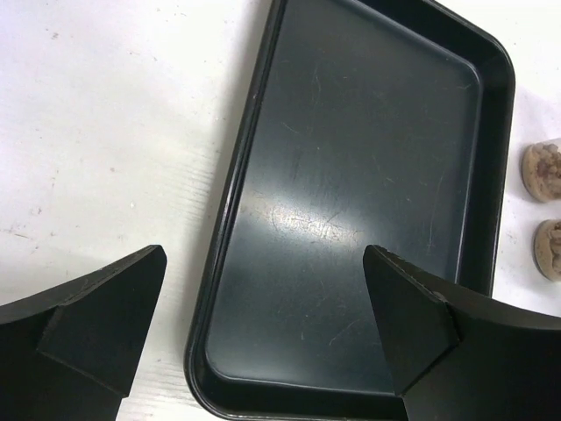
Prompt: how far away is the tray located at x=368, y=176 from the camera in this shot
I need it in cm. Tell me briefly.
Response: The tray located at x=368, y=176 has a depth from the camera of 27.9 cm.

Prompt: Is the spot at x=246, y=355 at a shallower depth than the spot at x=543, y=181? Return a boolean.
Response: True

Prompt: Does the camera see the spot at x=469, y=79 at a greater distance than the spot at x=252, y=378? Return a boolean.
Response: True

Prompt: What's the distance from my viewpoint to the spot at x=325, y=214, in cm? Tell me briefly.
Response: The camera sees the spot at x=325, y=214 at a depth of 26.2 cm.

